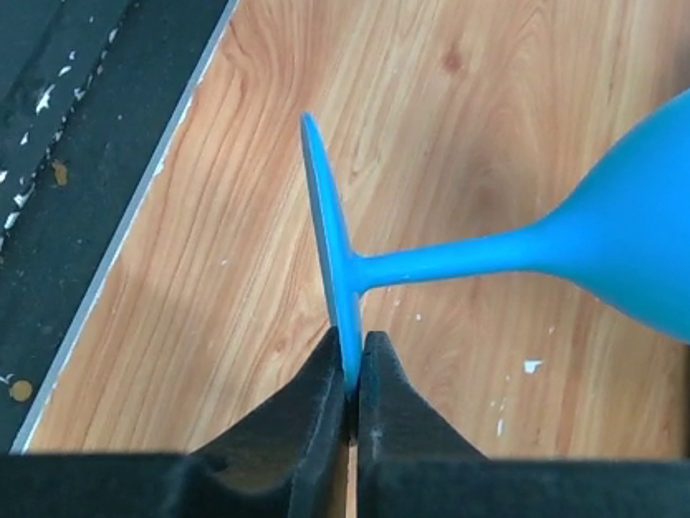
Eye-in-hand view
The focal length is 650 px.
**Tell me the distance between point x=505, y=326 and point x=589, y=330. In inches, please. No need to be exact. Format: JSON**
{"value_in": 3}

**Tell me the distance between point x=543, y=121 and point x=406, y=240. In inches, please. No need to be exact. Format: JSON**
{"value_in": 6}

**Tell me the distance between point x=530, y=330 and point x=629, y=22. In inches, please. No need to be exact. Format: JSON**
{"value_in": 11}

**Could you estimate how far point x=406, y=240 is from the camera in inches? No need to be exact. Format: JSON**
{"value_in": 12}

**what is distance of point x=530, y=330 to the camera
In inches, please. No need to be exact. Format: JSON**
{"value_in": 14}

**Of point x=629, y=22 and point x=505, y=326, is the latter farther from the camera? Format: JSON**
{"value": false}

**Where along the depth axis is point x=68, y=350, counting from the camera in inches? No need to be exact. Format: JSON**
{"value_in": 9}

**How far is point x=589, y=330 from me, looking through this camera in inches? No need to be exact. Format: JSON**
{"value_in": 15}

